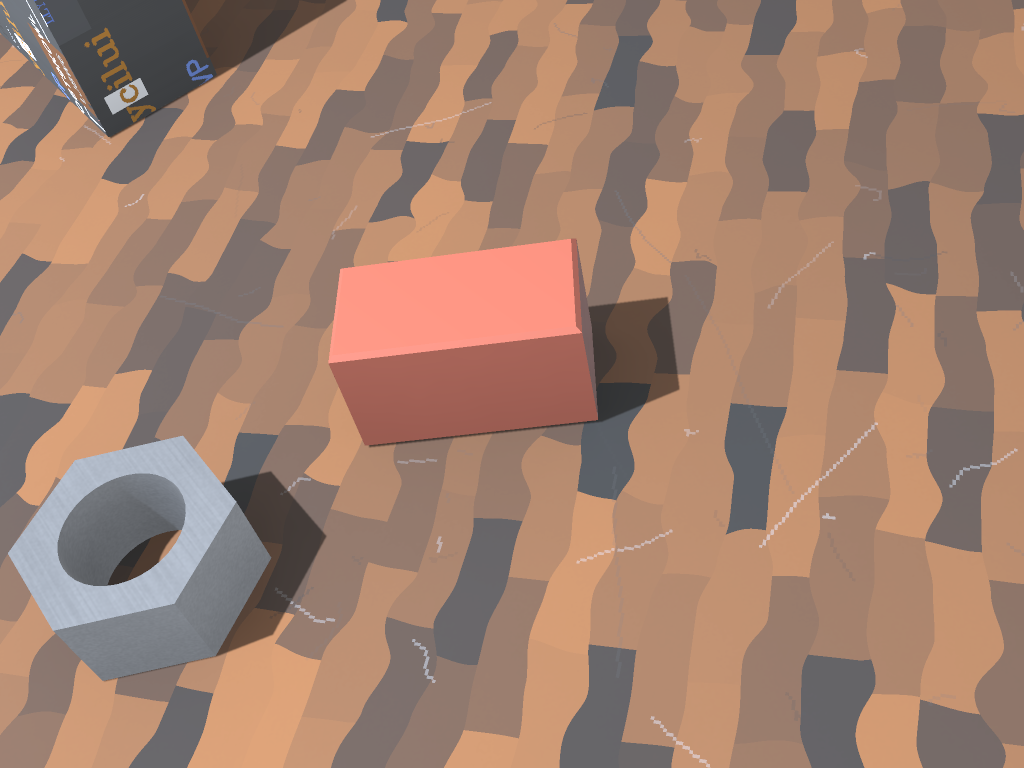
[request] What's the range from the camera to the block at (465, 343)?
Options: 8.7 inches | 52.9 inches | 15.9 inches | 29.0 inches
[reply] 8.7 inches
[request] What's the camera's distance to the spot at pixel (373, 384)?
Options: 2.2 inches | 18.2 inches | 4.5 inches | 9.0 inches
[reply] 9.0 inches
[request] I'm trying to tell which is farther from the camera, the spot at pixel (131, 69) or the spot at pixel (840, 543).
Options: the spot at pixel (840, 543) | the spot at pixel (131, 69)
[reply] the spot at pixel (131, 69)
[request] What's the depth of the nut at (111, 526) in this frame?
Options: 9.1 inches | 14.6 inches
[reply] 9.1 inches
